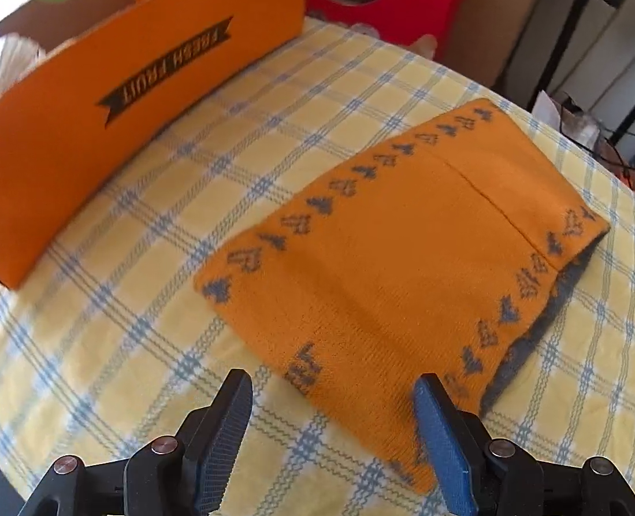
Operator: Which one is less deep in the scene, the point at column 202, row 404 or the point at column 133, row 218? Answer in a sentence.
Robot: When the point at column 202, row 404 and the point at column 133, row 218 are compared by distance to the camera, the closer is the point at column 202, row 404.
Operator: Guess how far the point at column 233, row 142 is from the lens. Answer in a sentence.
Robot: The point at column 233, row 142 has a depth from the camera of 19.7 cm.
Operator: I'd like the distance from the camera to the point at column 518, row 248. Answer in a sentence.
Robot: The point at column 518, row 248 appears at a camera distance of 16.4 cm.
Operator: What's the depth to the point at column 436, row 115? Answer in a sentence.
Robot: Seen from the camera, the point at column 436, row 115 lies at a depth of 22.4 cm.
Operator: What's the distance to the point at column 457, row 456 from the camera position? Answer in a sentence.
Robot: In this image, the depth of the point at column 457, row 456 is roughly 7.0 cm.
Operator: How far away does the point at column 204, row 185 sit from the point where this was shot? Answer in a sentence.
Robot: The point at column 204, row 185 appears at a camera distance of 18.0 cm.
